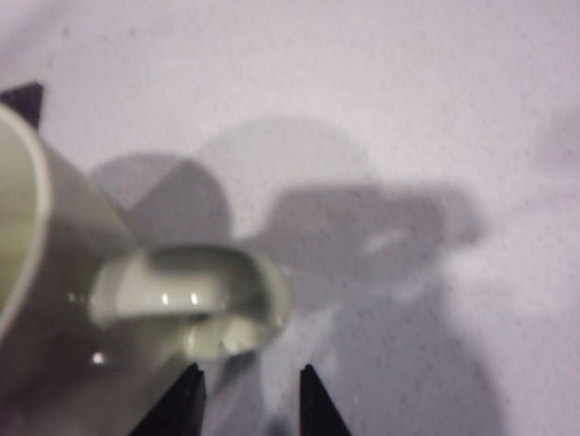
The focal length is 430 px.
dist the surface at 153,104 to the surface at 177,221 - 7.2 cm
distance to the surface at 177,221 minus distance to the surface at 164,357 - 5.8 cm
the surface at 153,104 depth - 21.9 cm
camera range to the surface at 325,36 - 21.8 cm
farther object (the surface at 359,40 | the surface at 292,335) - the surface at 359,40
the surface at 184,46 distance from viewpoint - 23.6 cm
